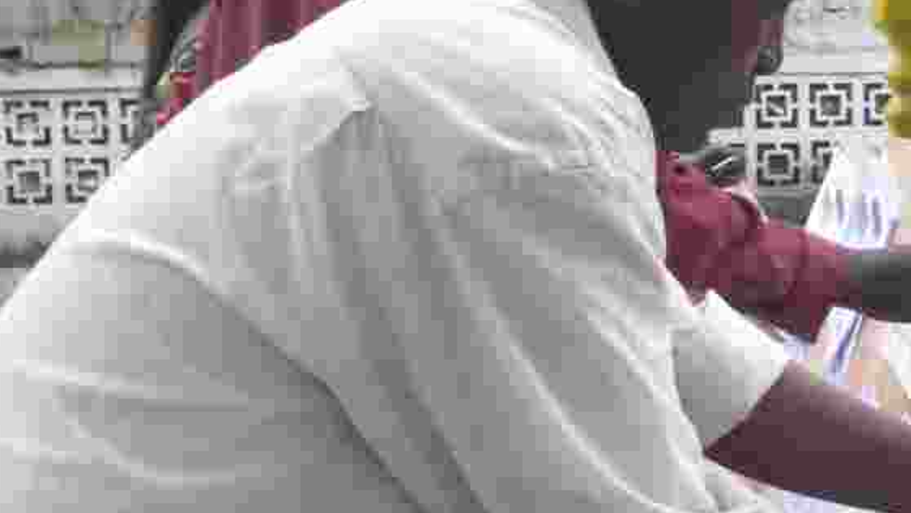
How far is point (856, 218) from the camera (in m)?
2.666
